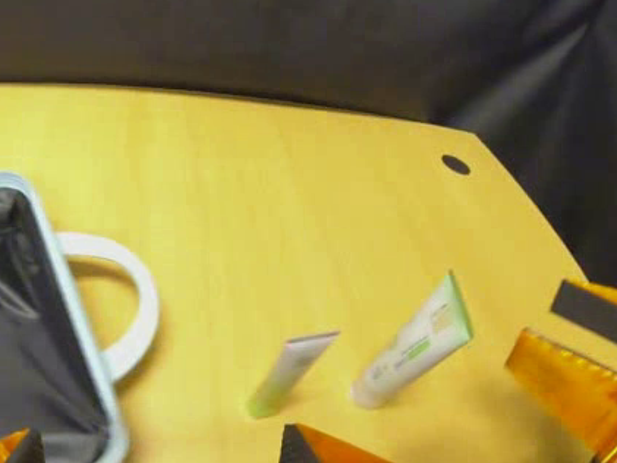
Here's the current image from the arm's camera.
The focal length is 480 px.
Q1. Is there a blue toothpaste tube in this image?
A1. No

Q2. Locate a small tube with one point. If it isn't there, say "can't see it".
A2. (290, 374)

